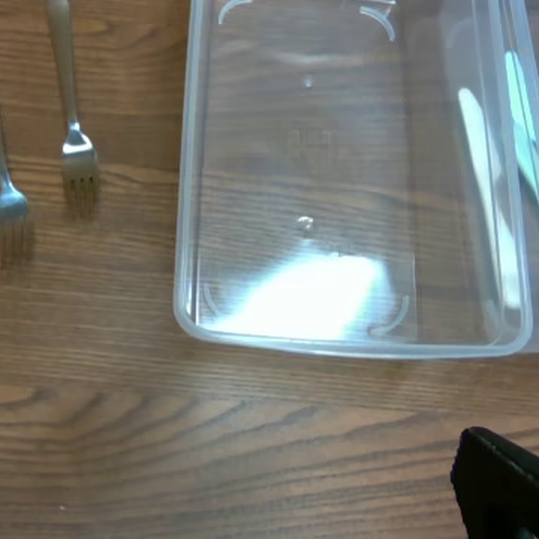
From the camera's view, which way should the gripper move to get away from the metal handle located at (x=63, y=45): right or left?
Right
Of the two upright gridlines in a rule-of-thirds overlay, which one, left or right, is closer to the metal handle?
Left
